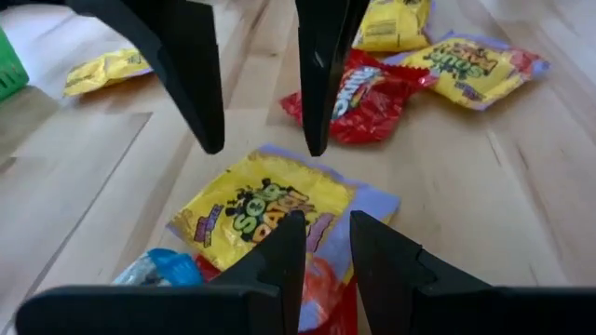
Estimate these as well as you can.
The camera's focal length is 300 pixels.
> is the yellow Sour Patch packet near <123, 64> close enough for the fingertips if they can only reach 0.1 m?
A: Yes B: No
B
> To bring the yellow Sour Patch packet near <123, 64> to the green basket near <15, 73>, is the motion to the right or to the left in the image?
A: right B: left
B
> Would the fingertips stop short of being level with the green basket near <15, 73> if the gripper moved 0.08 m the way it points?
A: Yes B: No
A
